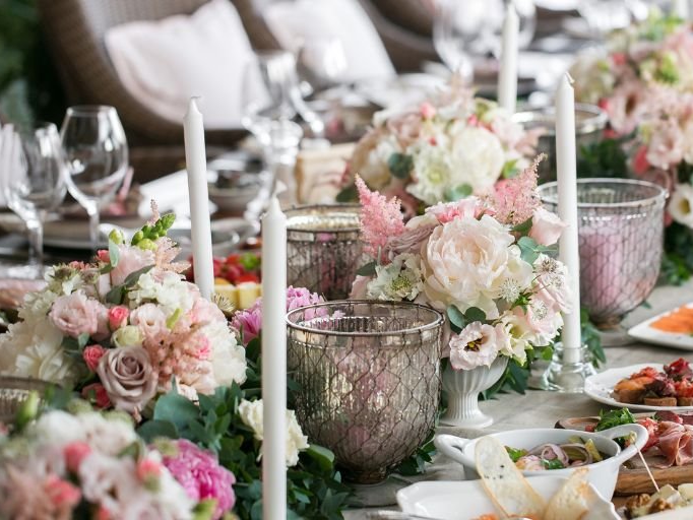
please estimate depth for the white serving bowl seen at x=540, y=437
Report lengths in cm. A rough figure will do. roughly 180 centimeters
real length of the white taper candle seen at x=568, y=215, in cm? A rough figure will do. roughly 28 centimeters
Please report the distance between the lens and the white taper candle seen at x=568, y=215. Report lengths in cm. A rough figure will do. roughly 200 centimeters
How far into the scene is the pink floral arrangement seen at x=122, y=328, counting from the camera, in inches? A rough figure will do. roughly 66 inches
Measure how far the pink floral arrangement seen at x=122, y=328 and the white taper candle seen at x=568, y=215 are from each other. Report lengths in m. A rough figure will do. roughly 0.51 meters
